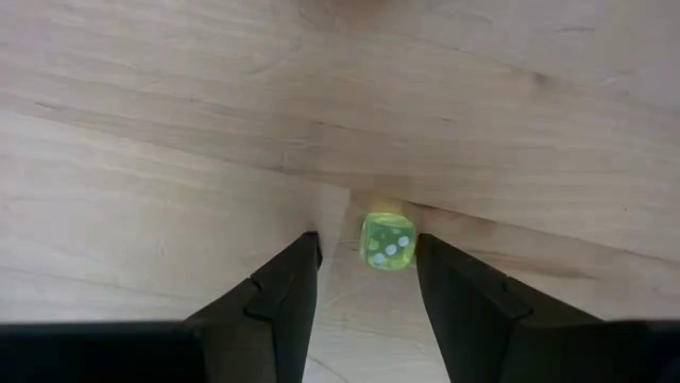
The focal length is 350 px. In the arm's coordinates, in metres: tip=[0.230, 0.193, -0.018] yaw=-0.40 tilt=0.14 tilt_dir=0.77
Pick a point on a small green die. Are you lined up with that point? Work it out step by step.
Small green die: pixel (388, 239)
Where the gripper would land: (372, 250)
Offset right in the image ~ 0.002 m
Offset up in the image ~ 0.007 m
Image right, in the arm's axes = (cos(yaw), sin(yaw)) = (cos(-0.40), sin(-0.40)) = (0.921, -0.389)
Image up, in the arm's axes = (-sin(yaw), cos(yaw)) = (0.389, 0.921)
Move = offset right * image right + offset up * image up = 0.002 * (0.921, -0.389) + 0.007 * (0.389, 0.921) = (0.005, 0.006) m
Target = tip + move = (0.230, 0.193) + (0.005, 0.006) = (0.235, 0.199) m
Distance to move = sqrt(0.005**2 + 0.006**2) = 0.008 m
Lined up (within 0.02 m)? 0.008 < 0.02, so yes
